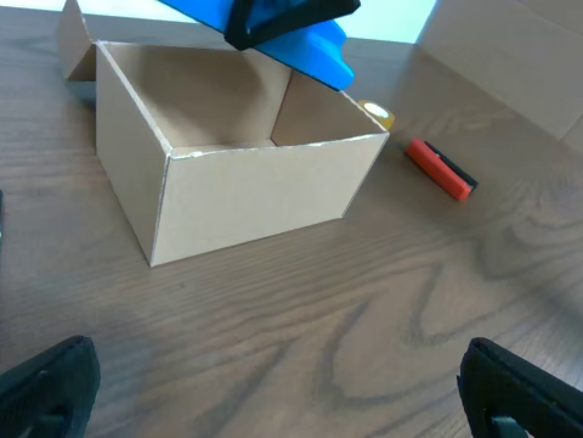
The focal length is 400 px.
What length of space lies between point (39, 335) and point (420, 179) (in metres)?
0.433

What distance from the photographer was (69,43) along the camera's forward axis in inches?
13.66

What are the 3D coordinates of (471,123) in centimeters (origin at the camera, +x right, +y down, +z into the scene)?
(32.2, -17.1, 71.6)

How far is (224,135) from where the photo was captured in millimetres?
403

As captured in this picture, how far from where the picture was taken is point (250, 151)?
241 mm

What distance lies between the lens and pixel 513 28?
0.845 meters

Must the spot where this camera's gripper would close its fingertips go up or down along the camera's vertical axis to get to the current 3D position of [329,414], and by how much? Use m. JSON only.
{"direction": "down", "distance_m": 0.087}

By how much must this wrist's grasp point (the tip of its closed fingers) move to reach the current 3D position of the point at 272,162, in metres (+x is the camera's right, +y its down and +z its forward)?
(-0.008, -0.071, 0.167)

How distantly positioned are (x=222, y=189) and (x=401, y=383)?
0.601 ft

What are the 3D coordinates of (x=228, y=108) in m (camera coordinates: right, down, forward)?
(-0.061, -0.107, 0.382)

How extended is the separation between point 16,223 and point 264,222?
0.176 m

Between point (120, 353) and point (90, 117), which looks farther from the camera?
point (90, 117)

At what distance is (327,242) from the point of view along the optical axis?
0.358m

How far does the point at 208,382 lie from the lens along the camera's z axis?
0.233 metres

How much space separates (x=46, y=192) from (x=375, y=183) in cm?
33.1

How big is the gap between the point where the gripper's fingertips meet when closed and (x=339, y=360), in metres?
0.194

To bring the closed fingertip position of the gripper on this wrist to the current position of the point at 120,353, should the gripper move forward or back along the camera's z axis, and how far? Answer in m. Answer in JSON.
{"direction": "forward", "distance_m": 0.132}

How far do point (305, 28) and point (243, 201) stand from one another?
12.0cm

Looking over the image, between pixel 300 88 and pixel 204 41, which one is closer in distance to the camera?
pixel 300 88

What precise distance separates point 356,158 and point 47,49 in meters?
0.379

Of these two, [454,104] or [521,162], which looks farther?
[454,104]

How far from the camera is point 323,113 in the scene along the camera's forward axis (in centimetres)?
37.7

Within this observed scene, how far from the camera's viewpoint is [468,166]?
0.580 metres

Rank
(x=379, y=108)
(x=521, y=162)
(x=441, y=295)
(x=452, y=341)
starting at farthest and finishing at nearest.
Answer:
(x=521, y=162) → (x=379, y=108) → (x=441, y=295) → (x=452, y=341)

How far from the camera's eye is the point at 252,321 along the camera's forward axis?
27.3 centimetres

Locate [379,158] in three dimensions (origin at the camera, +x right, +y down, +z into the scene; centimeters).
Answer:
(11.1, -7.6, 50.6)

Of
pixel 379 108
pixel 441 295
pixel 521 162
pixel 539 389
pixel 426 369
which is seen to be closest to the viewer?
pixel 539 389
